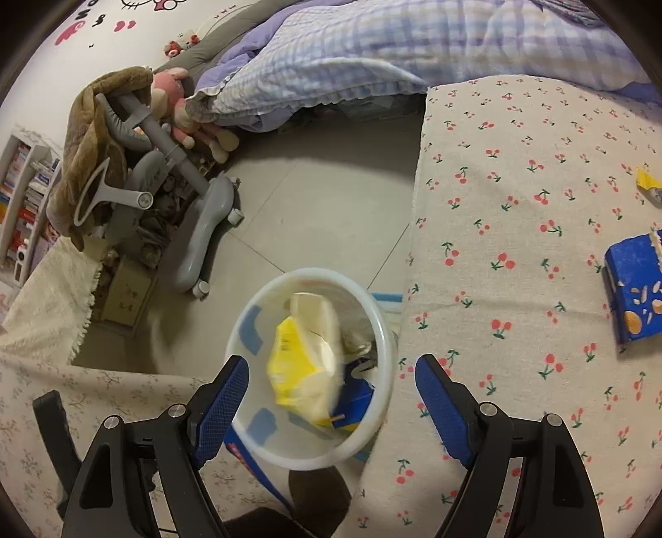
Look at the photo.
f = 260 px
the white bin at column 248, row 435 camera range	21.1 cm
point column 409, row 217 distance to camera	56.5 cm
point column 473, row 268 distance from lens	15.5 cm
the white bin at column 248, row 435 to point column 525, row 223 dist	29.6 cm
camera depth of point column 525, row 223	13.7 cm
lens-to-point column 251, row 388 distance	26.4 cm
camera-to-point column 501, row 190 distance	15.5 cm
